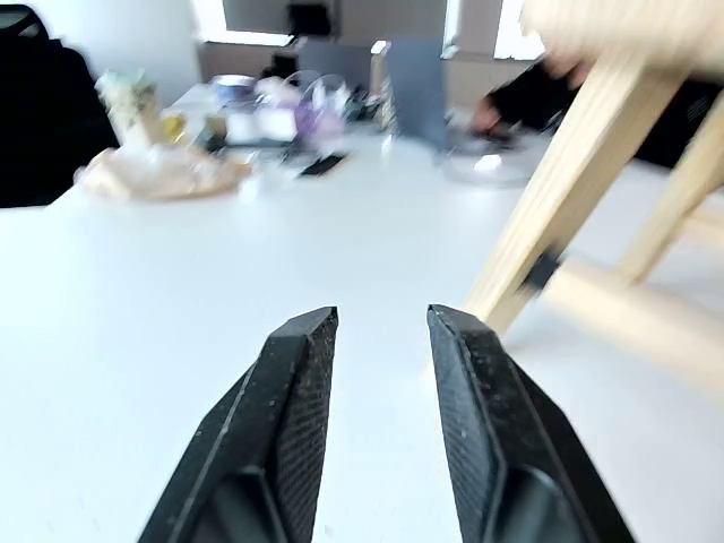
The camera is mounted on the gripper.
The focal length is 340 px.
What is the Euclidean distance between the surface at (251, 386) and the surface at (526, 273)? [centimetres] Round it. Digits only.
16
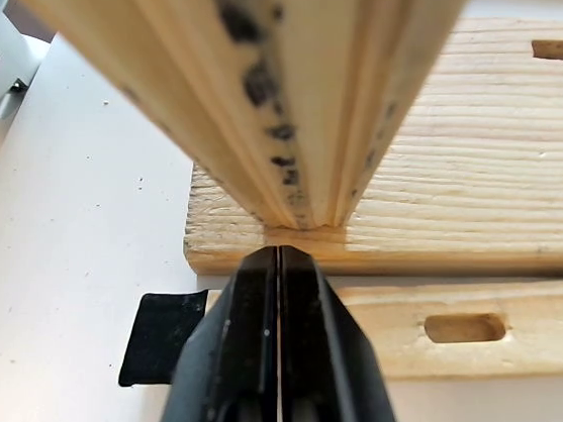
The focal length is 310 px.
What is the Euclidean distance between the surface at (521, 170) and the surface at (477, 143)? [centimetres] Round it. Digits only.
2
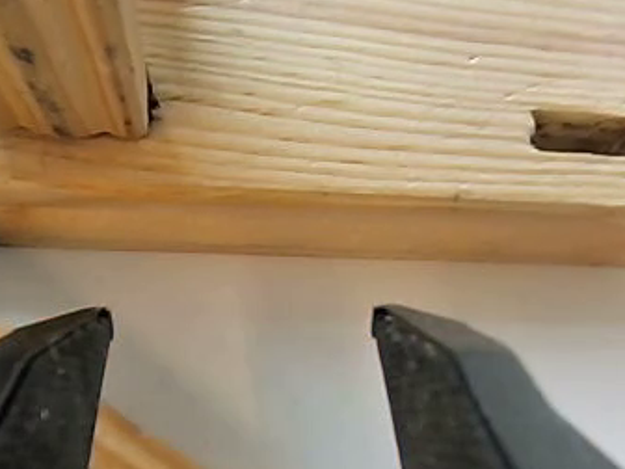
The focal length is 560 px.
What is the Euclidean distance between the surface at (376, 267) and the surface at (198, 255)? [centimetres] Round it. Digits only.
5
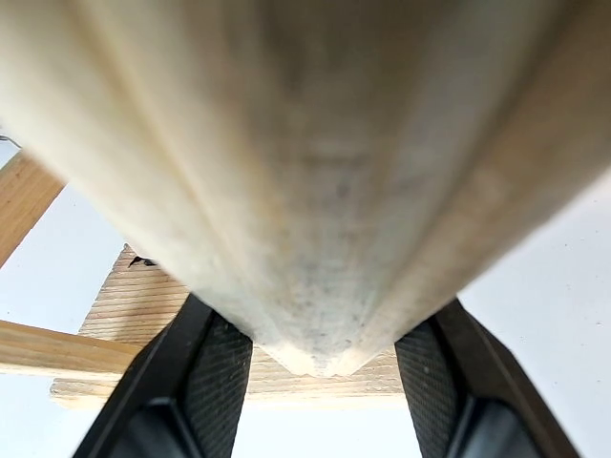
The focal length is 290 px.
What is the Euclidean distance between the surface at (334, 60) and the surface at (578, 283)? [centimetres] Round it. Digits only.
27
